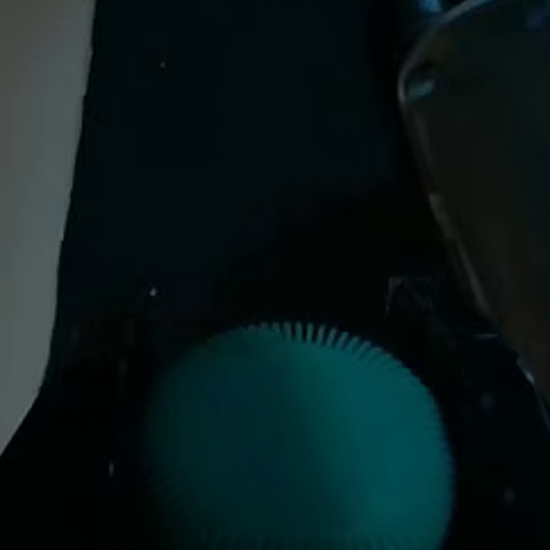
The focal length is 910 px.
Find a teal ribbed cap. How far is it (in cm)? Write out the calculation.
Location: (294, 453)
Opposite edges: (148, 500), (451, 500)
Apparent span = 451 - 148 = 303 px
Actual span ≈ 2.4 cm
Depth = focal length * actual span / apparent span = 910 * 2.4 / 303 = 7.2 cm
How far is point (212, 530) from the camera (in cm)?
6.9
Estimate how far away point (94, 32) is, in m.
0.625
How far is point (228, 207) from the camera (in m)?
0.645
